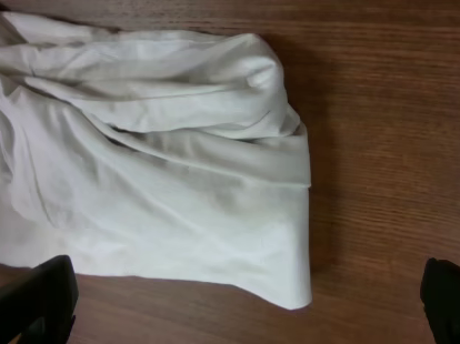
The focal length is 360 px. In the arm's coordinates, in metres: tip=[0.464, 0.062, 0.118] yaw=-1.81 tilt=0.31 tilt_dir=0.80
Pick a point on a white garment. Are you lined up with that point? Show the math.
White garment: at (106, 144)
Going straight down, the gripper lands at: (315, 146)
Error right in the image: about -0.134 m
Error up in the image: about -0.006 m
Image right, in the arm's axes = (cos(yaw), sin(yaw)) = (cos(-1.81), sin(-1.81)) = (-0.237, -0.972)
Image up, in the arm's axes = (-sin(yaw), cos(yaw)) = (0.972, -0.237)
Move = error right * image right + error up * image up = -0.134 * (-0.237, -0.972) + (-0.006) * (0.972, -0.237) = (0.026, 0.132) m
New position = tip + move = (0.464, 0.062) + (0.026, 0.132) = (0.490, 0.194) m
Length of the move = sqrt(0.026^2 + 0.132^2) = 0.135 m
Lined up (within 0.02 m)? 0.135 >= 0.02, so no
